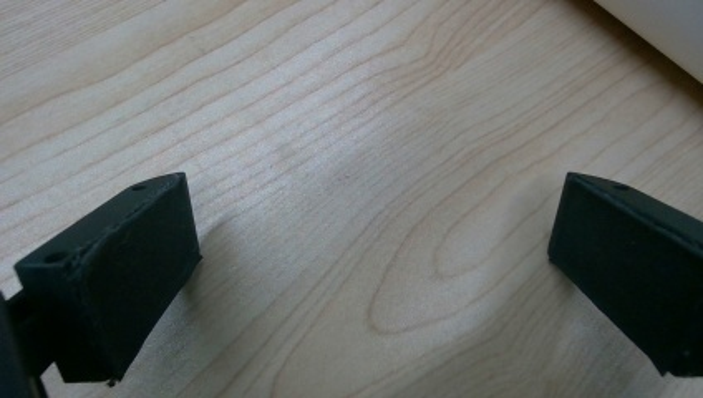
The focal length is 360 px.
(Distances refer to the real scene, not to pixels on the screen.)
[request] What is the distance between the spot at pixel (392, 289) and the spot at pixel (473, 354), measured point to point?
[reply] 24 mm
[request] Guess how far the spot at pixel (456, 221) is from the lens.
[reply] 99 mm
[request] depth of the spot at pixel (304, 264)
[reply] 95 mm
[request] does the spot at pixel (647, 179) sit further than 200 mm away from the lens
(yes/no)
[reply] no
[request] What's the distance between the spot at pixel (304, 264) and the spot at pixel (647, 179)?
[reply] 102 mm
